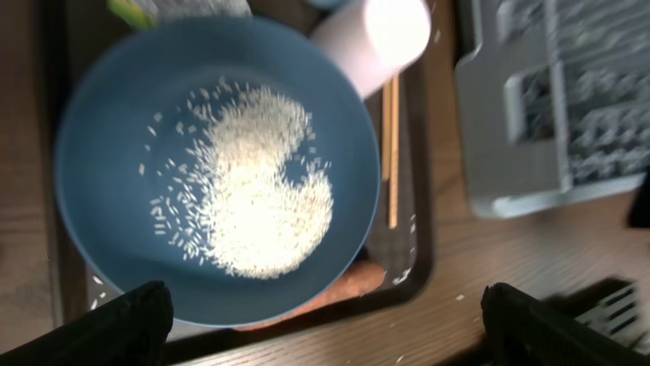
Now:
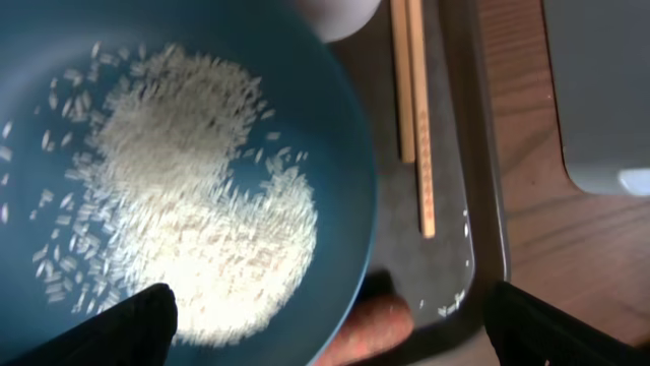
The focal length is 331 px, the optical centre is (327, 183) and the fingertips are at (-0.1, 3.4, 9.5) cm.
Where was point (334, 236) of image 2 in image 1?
[345, 213]
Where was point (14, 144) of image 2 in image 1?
[157, 127]
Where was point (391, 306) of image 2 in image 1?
[373, 264]
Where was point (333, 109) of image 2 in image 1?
[355, 138]
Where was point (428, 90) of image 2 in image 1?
[398, 140]
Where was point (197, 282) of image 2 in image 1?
[257, 233]
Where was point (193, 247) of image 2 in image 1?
[258, 210]
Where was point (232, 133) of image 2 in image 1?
[289, 144]
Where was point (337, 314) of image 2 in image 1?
[342, 264]
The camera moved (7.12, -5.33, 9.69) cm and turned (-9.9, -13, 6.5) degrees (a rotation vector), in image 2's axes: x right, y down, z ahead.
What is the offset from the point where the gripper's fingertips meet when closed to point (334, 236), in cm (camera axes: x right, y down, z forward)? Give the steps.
Same point in image 1: (345, 213)
Lens distortion: small
Corrected for the turn = (345, 213) rotated by (9.9, 13, -6.5) degrees = (423, 149)
Shift in x = 423 - 334 = 89 px
Pixels from centre = 423 - 327 = 96 px
Depth = (focal length * move right - pixels from centre * move ahead) / shift = (331 * 7.12 - 96 * 9.69) / 89 = (2356.72 - 930.24) / 89 = 1426.48 / 89 = 16.0 cm
Right of the camera = (x - centre x) * depth / focal length = (334 - 327) * 16.0 / 331 = 0.3 cm
Down from the camera = (y - centre y) * depth / focal length = (236 - 183) * 16.0 / 331 = 2.6 cm
Offset = (right, down, depth) - fingertips = (0.3, 2.6, 16.0) - (-0.1, 3.4, 9.5) = (0.4, -0.8, 6.5) cm
Would closing now pinch that exact spot? no
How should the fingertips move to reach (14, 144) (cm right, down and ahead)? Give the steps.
Same point in image 1: (157, 127)
Lens distortion: small
Corrected for the turn = (157, 127) rotated by (9.9, 13, -6.5) degrees = (231, 88)
Shift in x = 231 - 14 = 217 px
Pixels from centre = 231 - 327 = -96 px
Depth = (focal length * move right - pixels from centre * move ahead) / shift = (331 * 7.12 - (-96) * 9.69) / 217 = (2356.72 - (-930.24)) / 217 = 3286.96 / 217 = 15.1 cm
Right of the camera = (x - centre x) * depth / focal length = (14 - 327) * 15.1 / 331 = -14.3 cm
Down from the camera = (y - centre y) * depth / focal length = (144 - 183) * 15.1 / 331 = -1.8 cm
Offset = (right, down, depth) - fingertips = (-14.3, -1.8, 15.1) - (-0.1, 3.4, 9.5) = (-14.2, -5.2, 5.6) cm
Would closing now pinch that exact spot? no
